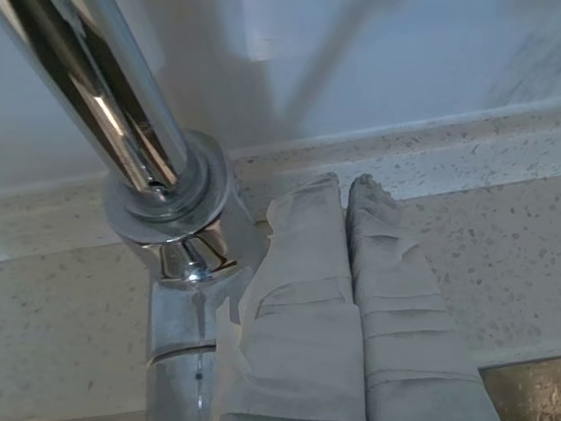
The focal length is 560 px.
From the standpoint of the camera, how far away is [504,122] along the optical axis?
27.5cm

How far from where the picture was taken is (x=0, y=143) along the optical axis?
0.862 feet

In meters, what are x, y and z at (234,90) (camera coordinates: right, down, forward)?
(-0.020, -0.053, 0.249)

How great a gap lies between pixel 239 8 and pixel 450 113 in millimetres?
116

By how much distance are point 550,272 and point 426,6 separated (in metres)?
0.14

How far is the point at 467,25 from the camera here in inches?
9.02

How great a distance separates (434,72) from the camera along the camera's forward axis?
248 mm

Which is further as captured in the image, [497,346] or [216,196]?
[497,346]

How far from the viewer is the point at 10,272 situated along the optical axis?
1.038 feet

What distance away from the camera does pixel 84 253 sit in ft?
1.03

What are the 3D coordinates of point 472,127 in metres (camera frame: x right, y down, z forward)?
(0.095, -0.041, 0.276)

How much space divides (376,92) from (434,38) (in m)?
0.04

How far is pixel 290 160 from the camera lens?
0.28 m

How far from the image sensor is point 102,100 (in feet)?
0.48

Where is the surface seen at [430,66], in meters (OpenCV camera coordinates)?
(0.066, -0.063, 0.246)

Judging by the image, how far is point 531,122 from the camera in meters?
0.27

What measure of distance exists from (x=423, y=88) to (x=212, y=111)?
0.10 meters

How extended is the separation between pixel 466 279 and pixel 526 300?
0.097 feet

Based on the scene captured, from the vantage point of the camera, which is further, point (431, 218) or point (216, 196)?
point (431, 218)

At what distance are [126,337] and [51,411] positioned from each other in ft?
0.17
